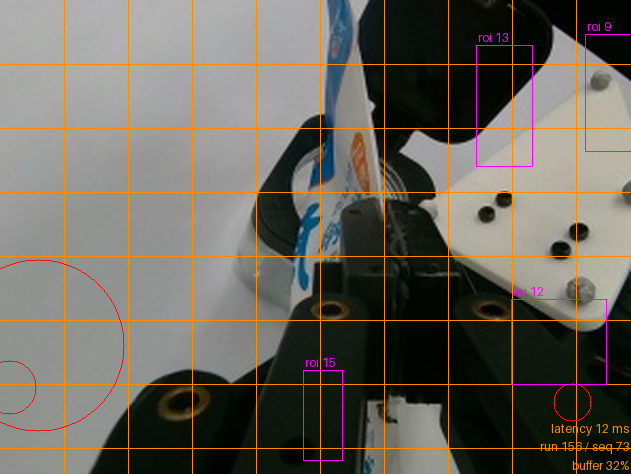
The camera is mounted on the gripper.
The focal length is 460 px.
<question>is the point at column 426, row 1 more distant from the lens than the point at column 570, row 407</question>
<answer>Yes</answer>
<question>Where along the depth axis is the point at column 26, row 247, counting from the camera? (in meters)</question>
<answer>0.240</answer>
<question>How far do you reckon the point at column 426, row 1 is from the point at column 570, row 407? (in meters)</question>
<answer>0.170</answer>
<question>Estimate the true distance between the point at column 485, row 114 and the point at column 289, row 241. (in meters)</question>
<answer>0.104</answer>
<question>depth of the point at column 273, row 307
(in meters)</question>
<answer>0.262</answer>
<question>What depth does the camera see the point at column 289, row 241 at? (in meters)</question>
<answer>0.191</answer>
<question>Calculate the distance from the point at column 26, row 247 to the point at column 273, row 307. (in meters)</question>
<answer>0.130</answer>
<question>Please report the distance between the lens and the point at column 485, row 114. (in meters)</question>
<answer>0.203</answer>
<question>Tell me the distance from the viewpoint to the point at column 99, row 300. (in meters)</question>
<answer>0.239</answer>
